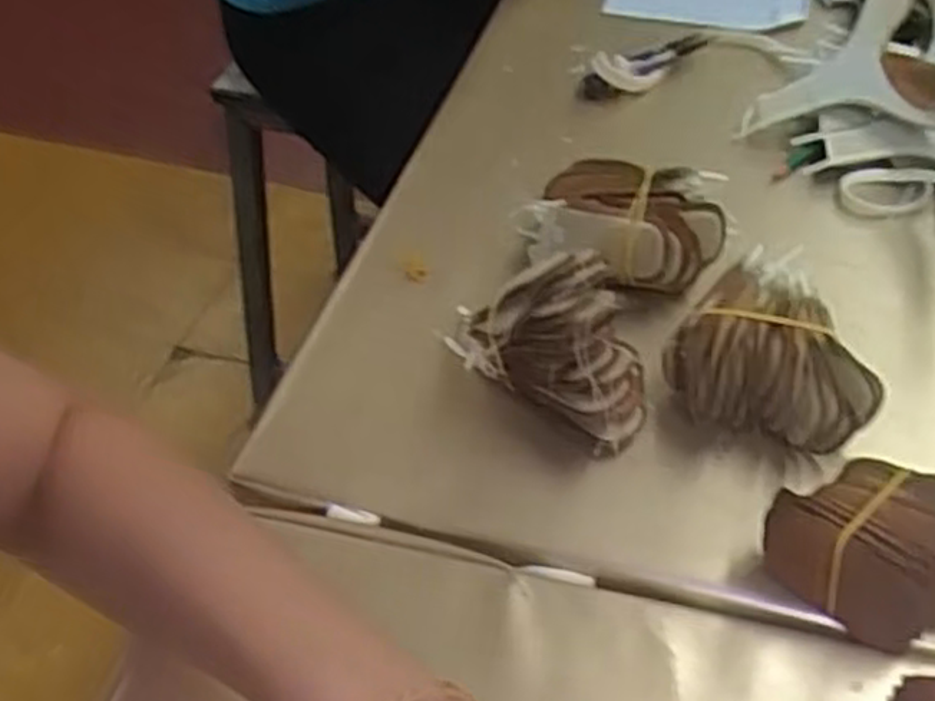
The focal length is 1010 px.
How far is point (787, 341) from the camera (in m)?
0.468
